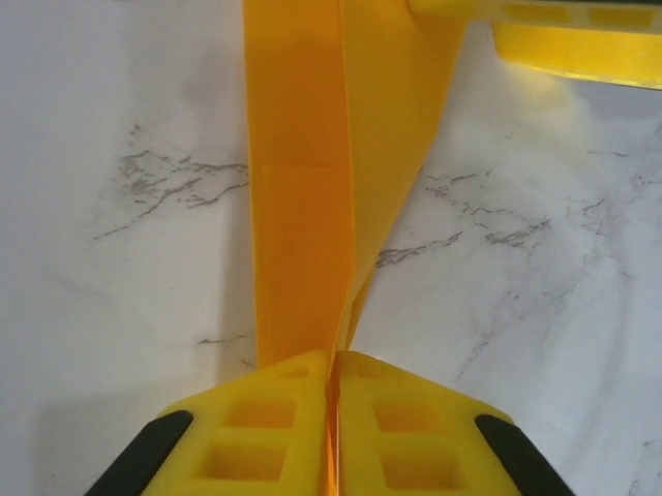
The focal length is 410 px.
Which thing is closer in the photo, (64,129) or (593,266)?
(64,129)

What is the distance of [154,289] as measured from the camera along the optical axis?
7.9 centimetres

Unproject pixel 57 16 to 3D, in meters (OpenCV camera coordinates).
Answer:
(-0.049, -0.042, 0.073)

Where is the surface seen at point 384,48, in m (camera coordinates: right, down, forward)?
(0.012, -0.043, 0.087)

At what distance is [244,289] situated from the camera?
87mm

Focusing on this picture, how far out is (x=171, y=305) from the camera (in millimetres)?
81

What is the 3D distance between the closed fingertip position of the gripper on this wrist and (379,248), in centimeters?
3.1

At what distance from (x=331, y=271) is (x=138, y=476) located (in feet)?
0.166

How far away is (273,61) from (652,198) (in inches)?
6.42

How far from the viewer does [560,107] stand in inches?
5.37

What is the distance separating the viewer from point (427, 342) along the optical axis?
0.110 m

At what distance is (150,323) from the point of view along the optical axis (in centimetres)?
7.9

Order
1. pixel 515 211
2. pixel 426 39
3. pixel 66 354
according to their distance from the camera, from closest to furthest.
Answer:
pixel 66 354
pixel 426 39
pixel 515 211

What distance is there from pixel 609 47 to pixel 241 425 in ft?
0.428

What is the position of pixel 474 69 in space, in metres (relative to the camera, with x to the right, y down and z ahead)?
(0.043, -0.052, 0.119)

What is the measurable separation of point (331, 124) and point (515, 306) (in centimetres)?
8.3

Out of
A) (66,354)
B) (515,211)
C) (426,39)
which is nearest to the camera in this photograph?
(66,354)

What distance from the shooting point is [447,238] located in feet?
0.371

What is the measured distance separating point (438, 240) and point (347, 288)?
0.036m

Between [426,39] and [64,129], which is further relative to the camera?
[426,39]

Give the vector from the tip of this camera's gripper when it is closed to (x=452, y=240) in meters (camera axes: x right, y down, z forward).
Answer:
(0.034, -0.031, 0.019)

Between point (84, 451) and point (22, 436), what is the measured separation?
0.010 m

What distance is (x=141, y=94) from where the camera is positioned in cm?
7.9

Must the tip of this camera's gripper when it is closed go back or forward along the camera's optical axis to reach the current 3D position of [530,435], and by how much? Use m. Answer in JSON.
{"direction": "forward", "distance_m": 0.032}

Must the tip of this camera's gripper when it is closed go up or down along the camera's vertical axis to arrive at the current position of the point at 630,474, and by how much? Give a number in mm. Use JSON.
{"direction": "down", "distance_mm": 57}

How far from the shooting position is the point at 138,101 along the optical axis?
0.257 feet
